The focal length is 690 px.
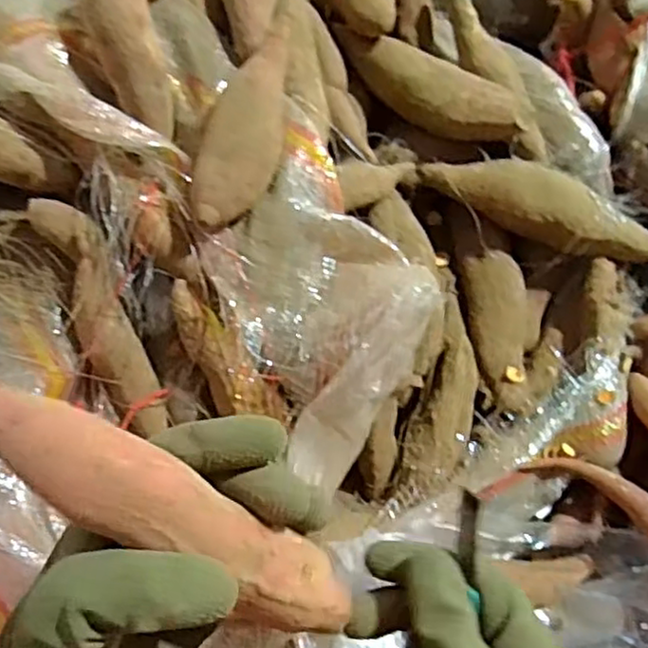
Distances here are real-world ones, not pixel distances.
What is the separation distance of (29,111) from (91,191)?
0.08 metres

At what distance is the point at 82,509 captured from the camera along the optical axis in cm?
25.2

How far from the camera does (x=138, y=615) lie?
24.0 centimetres

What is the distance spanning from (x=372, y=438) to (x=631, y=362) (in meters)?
0.21

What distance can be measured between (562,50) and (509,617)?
523 millimetres

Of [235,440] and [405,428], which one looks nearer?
[235,440]

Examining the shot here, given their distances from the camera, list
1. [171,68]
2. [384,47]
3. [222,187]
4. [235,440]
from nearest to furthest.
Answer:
1. [235,440]
2. [222,187]
3. [171,68]
4. [384,47]

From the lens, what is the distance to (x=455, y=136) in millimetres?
570

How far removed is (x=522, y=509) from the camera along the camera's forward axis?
0.53 m

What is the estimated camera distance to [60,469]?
0.819ft

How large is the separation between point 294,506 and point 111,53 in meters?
0.34

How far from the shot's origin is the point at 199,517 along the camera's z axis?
0.871ft

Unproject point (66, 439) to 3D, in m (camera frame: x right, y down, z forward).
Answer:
(-0.098, 0.044, 0.253)

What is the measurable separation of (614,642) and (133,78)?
507 mm

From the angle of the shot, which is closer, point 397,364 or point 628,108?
point 397,364

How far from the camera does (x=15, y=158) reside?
0.47 meters

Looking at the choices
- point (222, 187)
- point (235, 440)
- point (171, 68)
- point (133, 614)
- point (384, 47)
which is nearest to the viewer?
point (133, 614)

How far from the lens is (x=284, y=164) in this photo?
0.49 metres

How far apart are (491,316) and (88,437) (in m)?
0.38

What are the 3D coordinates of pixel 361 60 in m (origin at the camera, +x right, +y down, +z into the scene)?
(0.030, -0.215, 0.589)

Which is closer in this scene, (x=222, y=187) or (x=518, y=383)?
(x=222, y=187)

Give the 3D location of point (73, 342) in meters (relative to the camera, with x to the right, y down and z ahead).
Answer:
(-0.179, 0.014, 0.480)

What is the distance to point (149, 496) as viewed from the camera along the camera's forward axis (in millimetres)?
257
